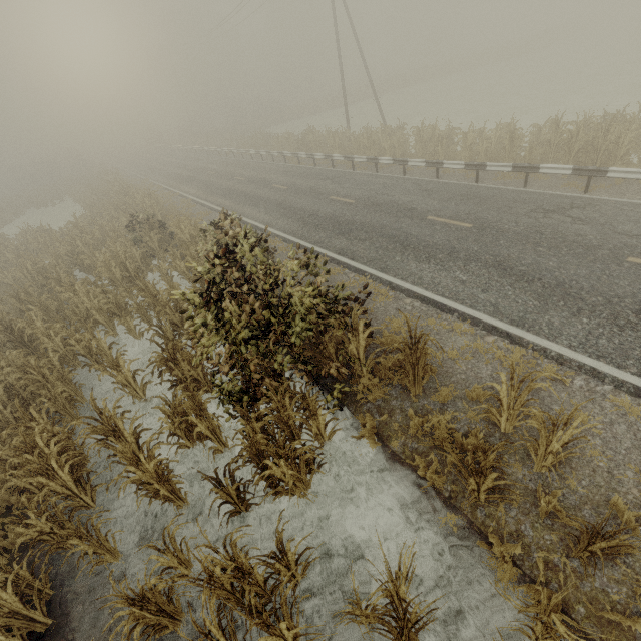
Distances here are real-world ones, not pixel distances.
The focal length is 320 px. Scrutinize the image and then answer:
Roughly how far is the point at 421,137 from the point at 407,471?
1813cm

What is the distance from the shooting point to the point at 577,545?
13.8 ft

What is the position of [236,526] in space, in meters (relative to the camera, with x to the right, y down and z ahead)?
(-1.48, 3.63, 5.66)

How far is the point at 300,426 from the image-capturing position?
254 inches

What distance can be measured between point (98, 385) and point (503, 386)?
10.4m

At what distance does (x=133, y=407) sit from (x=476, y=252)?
10.5 m

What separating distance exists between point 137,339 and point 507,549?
11.0 metres

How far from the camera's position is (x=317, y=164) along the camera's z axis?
22.8m

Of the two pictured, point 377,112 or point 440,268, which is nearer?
point 440,268

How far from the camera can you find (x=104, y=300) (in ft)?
35.1

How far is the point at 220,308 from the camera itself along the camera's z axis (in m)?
5.61

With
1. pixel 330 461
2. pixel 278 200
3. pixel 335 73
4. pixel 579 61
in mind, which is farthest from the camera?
pixel 335 73

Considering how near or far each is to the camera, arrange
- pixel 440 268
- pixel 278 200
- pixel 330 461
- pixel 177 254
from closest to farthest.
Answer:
pixel 330 461 < pixel 440 268 < pixel 177 254 < pixel 278 200

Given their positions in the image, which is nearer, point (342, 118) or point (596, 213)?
point (596, 213)

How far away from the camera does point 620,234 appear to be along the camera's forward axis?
8.55 m

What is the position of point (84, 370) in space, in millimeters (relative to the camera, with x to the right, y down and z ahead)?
(-7463, 1569, 10141)

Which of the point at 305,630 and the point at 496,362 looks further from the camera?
the point at 496,362

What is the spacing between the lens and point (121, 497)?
6.51 m
